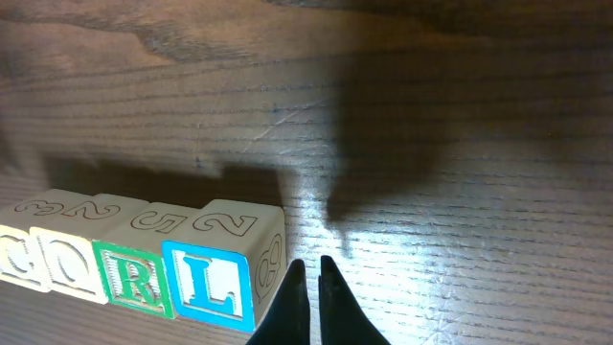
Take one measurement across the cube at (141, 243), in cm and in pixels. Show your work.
Physical size ≈ 3.8 cm
Endpoints: (128, 307), (150, 204)
Apparent size = √((150 − 128)² + (307 − 204)²) = 105 px
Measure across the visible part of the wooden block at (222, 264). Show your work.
Physical size ≈ 4.1 cm
Endpoints: (215, 323), (230, 202)
Apparent size = √((230 − 215)² + (323 − 202)²) = 122 px
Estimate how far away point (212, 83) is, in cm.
10.5
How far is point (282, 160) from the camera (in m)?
0.108
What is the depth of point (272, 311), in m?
0.065
